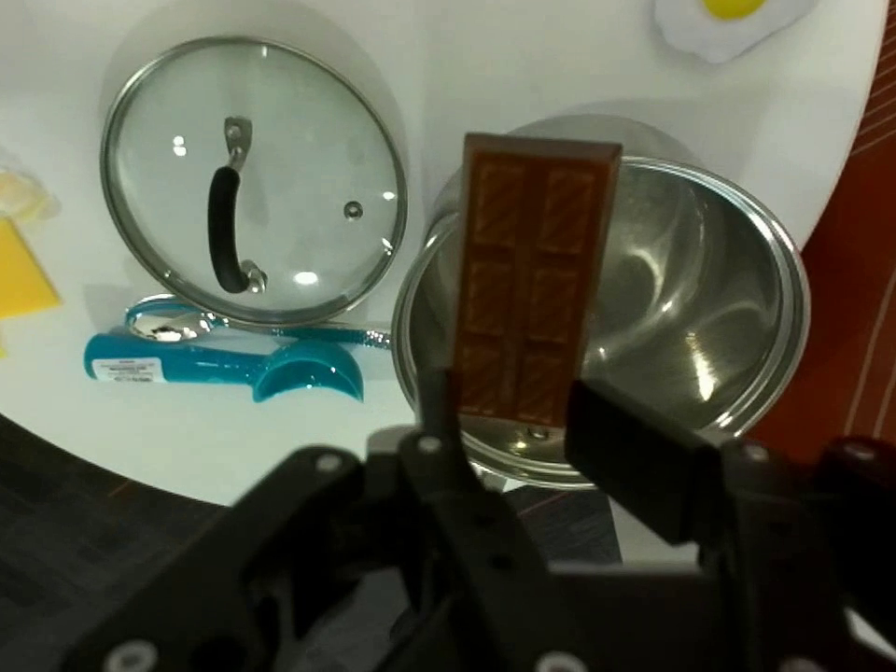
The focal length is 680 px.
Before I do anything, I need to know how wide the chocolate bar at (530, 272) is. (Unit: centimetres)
3.2 centimetres
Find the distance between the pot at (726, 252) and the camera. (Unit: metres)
0.349 metres
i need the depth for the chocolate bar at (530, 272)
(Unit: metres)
0.162 metres
